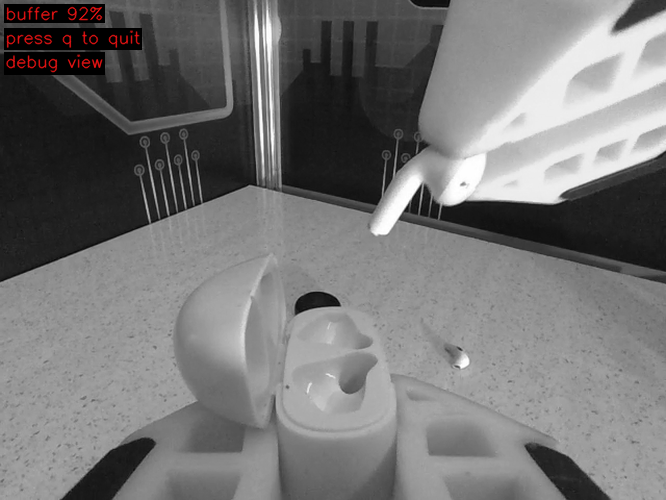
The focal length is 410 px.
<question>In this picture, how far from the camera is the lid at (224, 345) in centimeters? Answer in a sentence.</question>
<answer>From the viewpoint of this photo, the lid at (224, 345) is 5.8 cm away.</answer>
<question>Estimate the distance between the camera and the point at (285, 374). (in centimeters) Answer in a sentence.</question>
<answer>The camera sees the point at (285, 374) at a depth of 7.2 cm.</answer>
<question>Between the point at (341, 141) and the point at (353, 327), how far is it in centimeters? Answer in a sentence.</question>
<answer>Going straight from the point at (353, 327) to the point at (341, 141) covers 69.6 cm.</answer>
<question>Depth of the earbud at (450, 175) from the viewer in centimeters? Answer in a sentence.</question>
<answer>The distance between the camera and the earbud at (450, 175) comes out to 8.9 cm.</answer>
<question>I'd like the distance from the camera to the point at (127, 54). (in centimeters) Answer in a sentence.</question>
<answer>From where the picture was taken, the point at (127, 54) is about 55.3 cm away.</answer>
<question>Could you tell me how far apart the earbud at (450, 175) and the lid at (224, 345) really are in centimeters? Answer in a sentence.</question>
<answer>As the crow flies, the earbud at (450, 175) to the lid at (224, 345) is 5.9 cm.</answer>
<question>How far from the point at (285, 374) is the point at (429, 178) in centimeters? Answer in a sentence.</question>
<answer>Taking depth into account, the point at (429, 178) and the point at (285, 374) are 5.3 cm apart.</answer>
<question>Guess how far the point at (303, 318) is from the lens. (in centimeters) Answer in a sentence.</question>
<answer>The camera is separated from the point at (303, 318) by 9.2 cm.</answer>
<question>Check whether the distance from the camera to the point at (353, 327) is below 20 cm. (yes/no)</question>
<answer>Yes</answer>
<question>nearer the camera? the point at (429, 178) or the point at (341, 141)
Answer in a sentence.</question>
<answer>In this photo, of the point at (429, 178) and the point at (341, 141), the one closer to the camera is the point at (429, 178).</answer>
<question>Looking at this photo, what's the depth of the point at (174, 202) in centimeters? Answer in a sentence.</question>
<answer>The range from the camera to the point at (174, 202) is 67.8 cm.</answer>
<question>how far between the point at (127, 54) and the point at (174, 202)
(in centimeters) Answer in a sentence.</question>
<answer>The distance separating the point at (127, 54) and the point at (174, 202) is roughly 22.8 cm.</answer>
